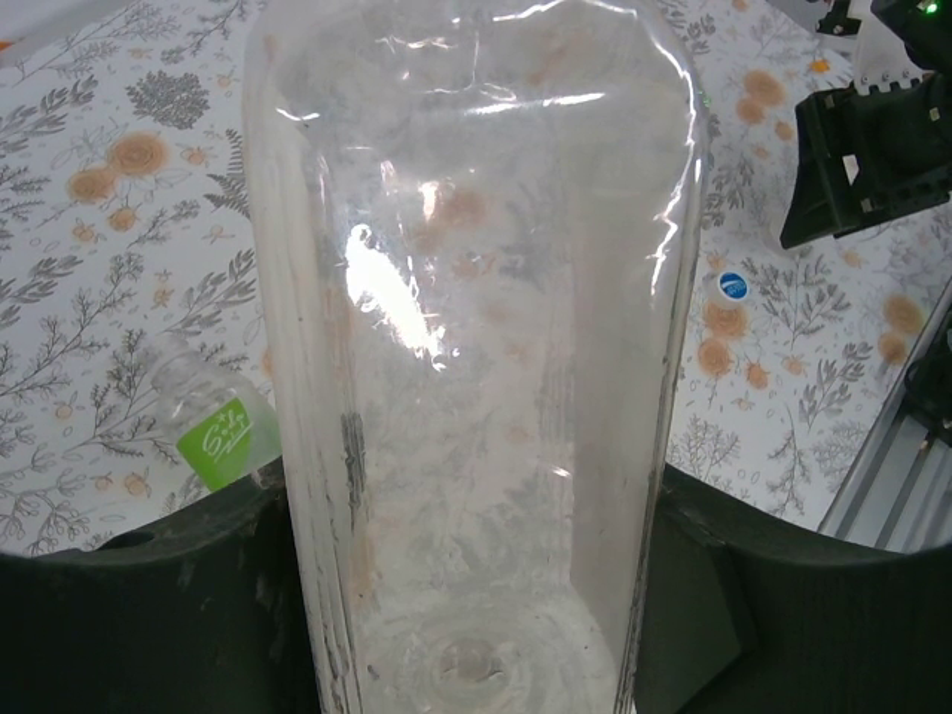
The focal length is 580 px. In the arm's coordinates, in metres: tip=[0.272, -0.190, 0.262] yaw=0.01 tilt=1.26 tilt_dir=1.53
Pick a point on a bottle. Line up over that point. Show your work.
Bottle: at (219, 423)
Going straight down, the gripper lands at: (417, 530)
Gap right in the image ~ -0.119 m
Gap up in the image ~ 0.049 m
Image right, in the arm's axes = (cos(yaw), sin(yaw)) = (cos(0.01), sin(0.01)) = (1.000, 0.010)
Image up, in the arm's axes = (-sin(yaw), cos(yaw)) = (-0.010, 1.000)
Move = gap right * image right + gap up * image up = -0.119 * (1.000, 0.010) + 0.049 * (-0.010, 1.000) = (-0.119, 0.048) m
New position = tip + move = (0.272, -0.190) + (-0.119, 0.048) = (0.153, -0.142) m
Length of the move = sqrt((-0.119)**2 + 0.048**2) = 0.128 m
Lined up before moving (within 0.02 m)? 0.128 >= 0.02, so no
